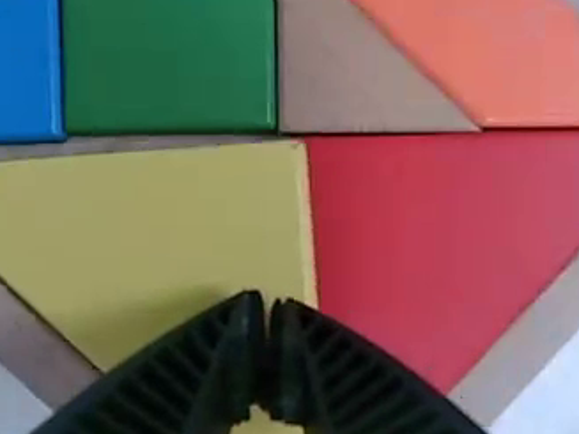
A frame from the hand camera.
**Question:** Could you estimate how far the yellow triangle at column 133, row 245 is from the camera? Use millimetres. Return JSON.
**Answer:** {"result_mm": 136}

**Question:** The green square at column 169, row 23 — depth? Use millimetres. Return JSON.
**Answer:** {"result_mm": 135}

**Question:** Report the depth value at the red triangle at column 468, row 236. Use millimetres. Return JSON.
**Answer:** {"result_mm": 137}

